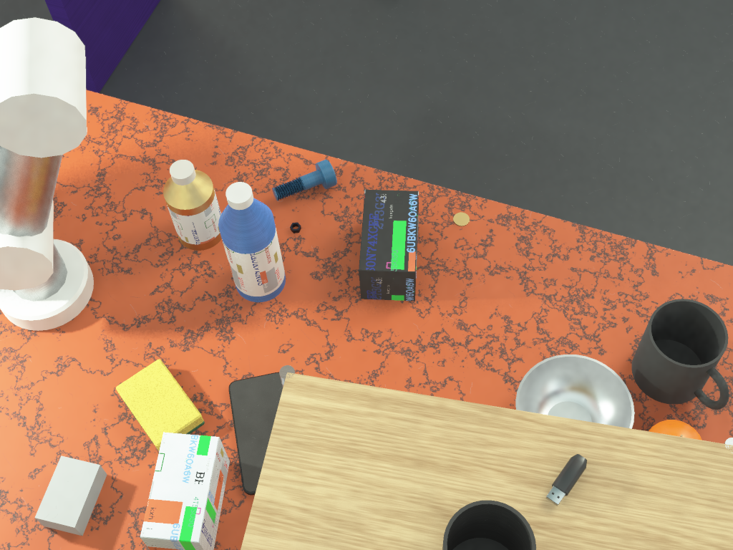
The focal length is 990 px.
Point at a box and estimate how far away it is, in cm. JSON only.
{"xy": [186, 493], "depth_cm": 105.6}
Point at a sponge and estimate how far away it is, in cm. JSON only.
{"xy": [159, 403], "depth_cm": 116.8}
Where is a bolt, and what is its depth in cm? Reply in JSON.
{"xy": [308, 181], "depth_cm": 132.9}
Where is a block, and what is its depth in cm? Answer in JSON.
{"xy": [71, 495], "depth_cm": 110.6}
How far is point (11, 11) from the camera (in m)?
2.47
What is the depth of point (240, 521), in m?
1.12
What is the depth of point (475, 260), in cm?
128.6
